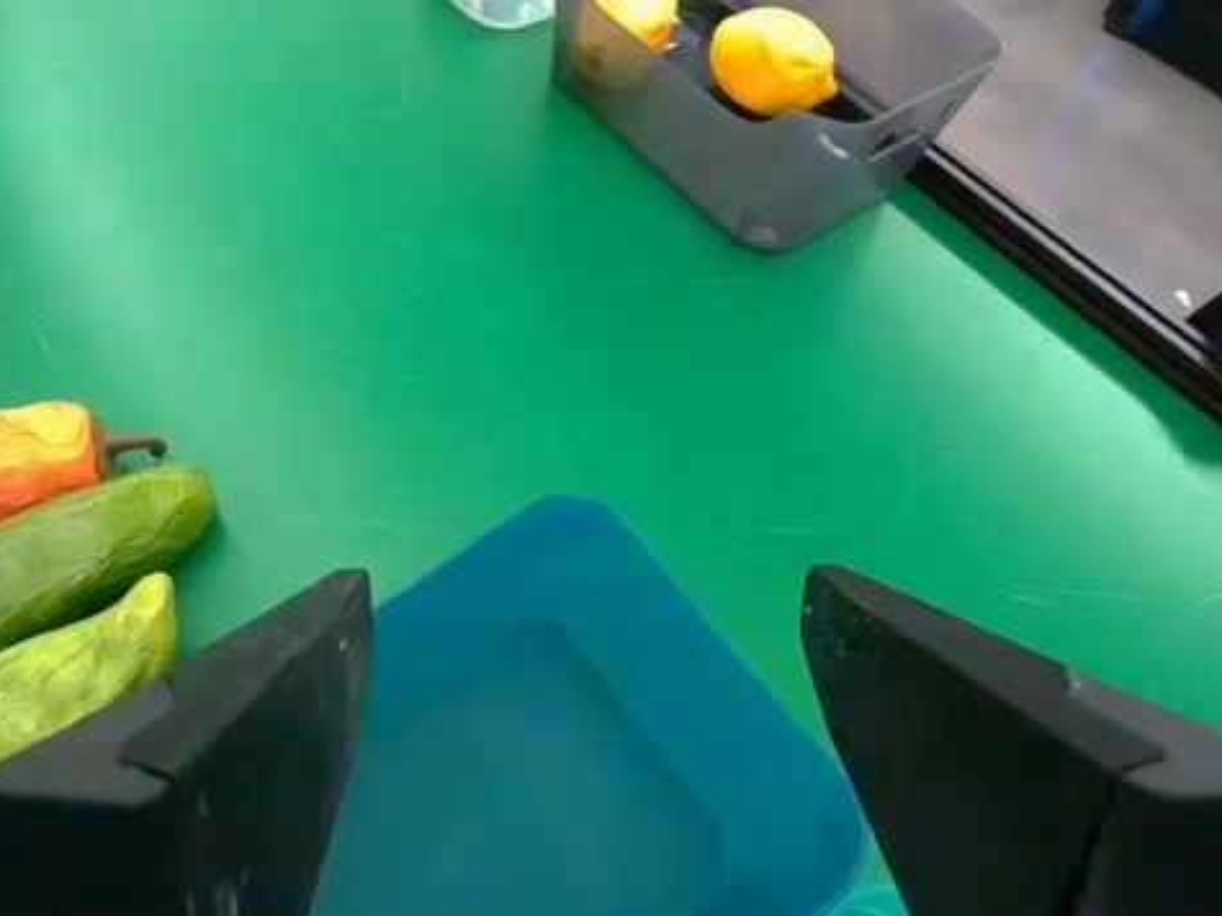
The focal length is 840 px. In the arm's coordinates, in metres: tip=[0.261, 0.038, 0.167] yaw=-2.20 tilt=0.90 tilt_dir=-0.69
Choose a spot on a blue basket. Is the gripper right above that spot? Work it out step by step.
Blue basket: at (577, 747)
Going straight down, the gripper lands at: (516, 812)
Error right in the picture: about 0.021 m
Error up in the picture: about 0.021 m
Picture right, in the arm's axes = (cos(yaw), sin(yaw)) = (cos(-2.20), sin(-2.20)) = (-0.589, -0.808)
Picture up, in the arm's axes = (-sin(yaw), cos(yaw)) = (0.808, -0.589)
Move = error right * picture right + error up * picture up = 0.021 * (-0.589, -0.808) + 0.021 * (0.808, -0.589) = (0.005, -0.029) m
Target = tip + move = (0.261, 0.038) + (0.005, -0.029) = (0.266, 0.009) m
Length of the move = sqrt(0.005^2 + (-0.029)^2) = 0.029 m
Lined up (within 0.02 m)? 0.029 >= 0.02, so no
